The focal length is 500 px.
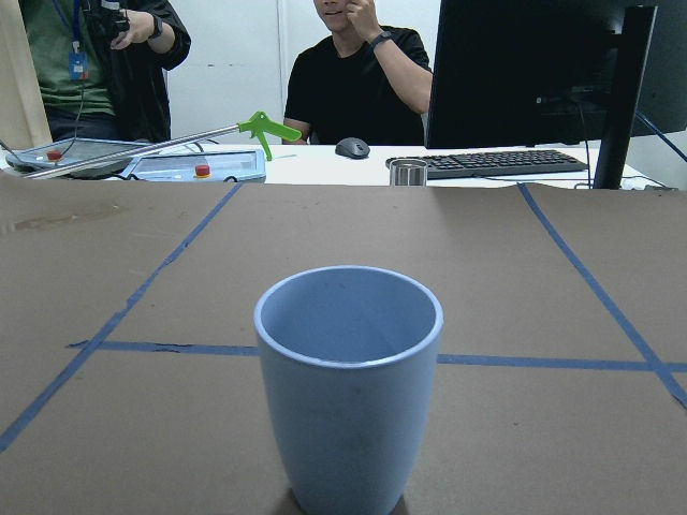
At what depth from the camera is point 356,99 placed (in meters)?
1.577

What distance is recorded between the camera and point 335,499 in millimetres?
214

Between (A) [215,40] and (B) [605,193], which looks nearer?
(B) [605,193]

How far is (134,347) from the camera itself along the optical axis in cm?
36.1

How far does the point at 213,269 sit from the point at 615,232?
0.439 meters

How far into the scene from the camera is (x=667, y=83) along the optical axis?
83.4cm

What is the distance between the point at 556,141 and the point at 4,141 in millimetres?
1406

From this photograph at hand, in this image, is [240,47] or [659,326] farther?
[240,47]

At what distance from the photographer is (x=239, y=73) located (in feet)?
8.204

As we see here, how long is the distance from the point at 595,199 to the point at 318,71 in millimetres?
1162

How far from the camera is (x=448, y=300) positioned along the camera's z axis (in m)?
0.421

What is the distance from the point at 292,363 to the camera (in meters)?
0.179

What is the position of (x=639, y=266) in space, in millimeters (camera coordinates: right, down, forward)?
(284, 10, 478)

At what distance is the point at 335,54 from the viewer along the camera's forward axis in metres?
1.584

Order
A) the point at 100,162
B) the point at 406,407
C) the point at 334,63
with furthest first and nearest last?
1. the point at 334,63
2. the point at 100,162
3. the point at 406,407

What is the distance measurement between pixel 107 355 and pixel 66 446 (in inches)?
3.34

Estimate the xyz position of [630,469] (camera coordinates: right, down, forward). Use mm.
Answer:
(150, 112, 260)

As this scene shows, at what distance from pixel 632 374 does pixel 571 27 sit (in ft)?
1.945

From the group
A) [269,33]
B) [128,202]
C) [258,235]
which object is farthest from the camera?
[269,33]

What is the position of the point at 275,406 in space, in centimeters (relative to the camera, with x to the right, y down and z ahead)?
(-2.8, 6.1, 20.2)

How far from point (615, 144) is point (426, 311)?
673mm

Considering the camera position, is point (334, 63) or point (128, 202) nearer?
point (128, 202)

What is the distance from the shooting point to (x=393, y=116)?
5.171ft
